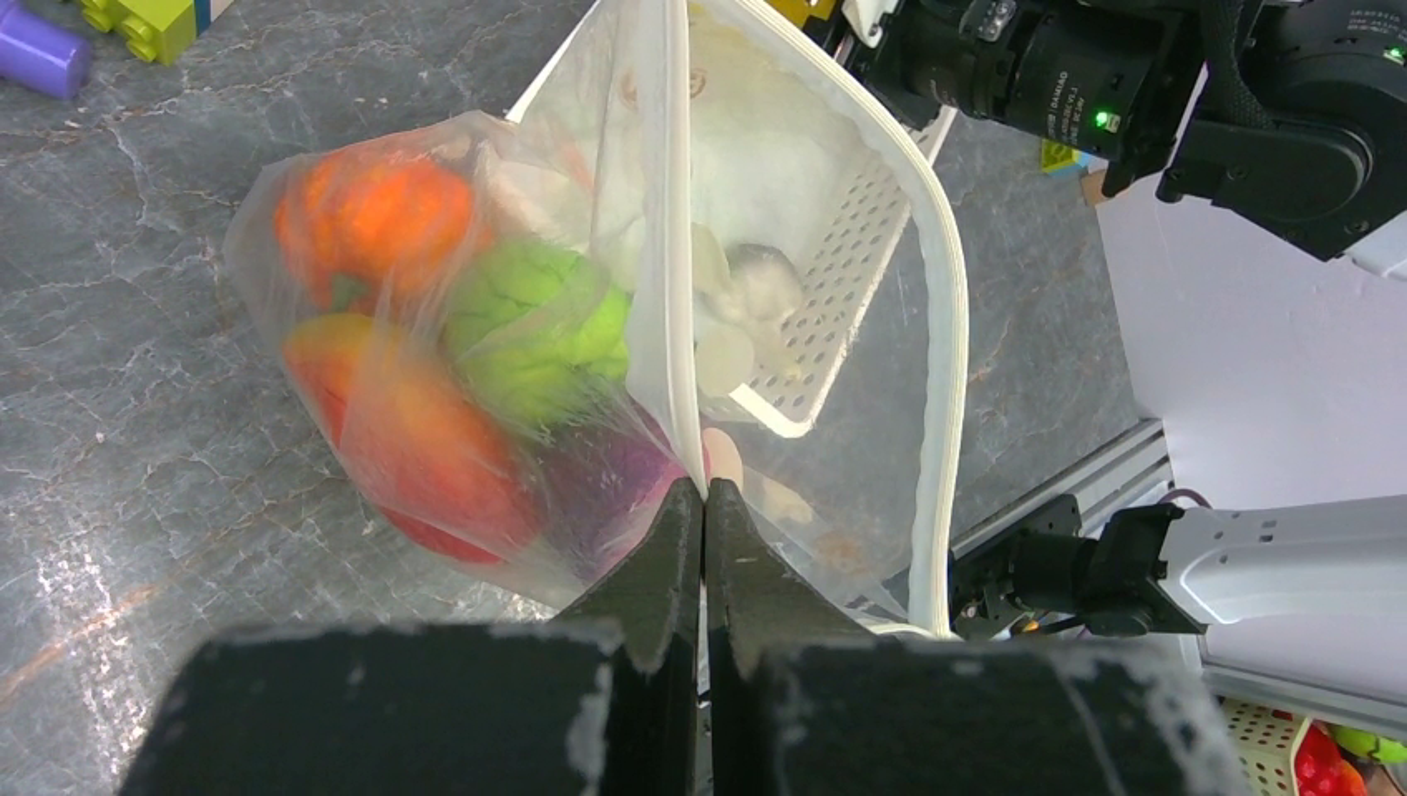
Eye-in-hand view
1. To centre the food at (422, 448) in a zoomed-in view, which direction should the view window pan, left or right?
left
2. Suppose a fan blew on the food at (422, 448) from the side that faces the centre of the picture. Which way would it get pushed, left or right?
left
